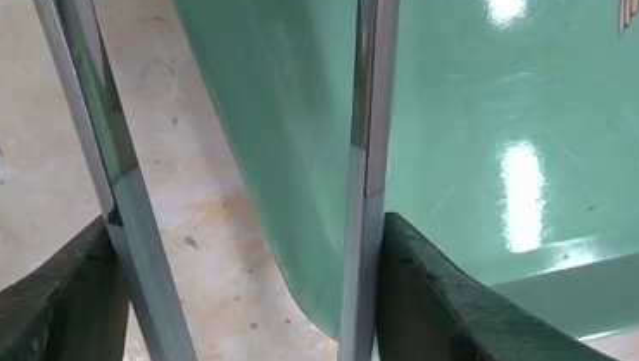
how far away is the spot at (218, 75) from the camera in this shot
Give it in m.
0.163 meters.
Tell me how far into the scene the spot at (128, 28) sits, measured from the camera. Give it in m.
0.158 meters.
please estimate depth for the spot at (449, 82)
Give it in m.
0.170 meters.
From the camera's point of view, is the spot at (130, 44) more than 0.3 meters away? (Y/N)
N.
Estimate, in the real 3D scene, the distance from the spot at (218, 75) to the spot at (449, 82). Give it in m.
0.052 meters.
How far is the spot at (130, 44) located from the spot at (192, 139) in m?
0.029 meters.
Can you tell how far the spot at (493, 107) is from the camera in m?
0.175 meters.
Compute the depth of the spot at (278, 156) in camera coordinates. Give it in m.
0.182 meters.
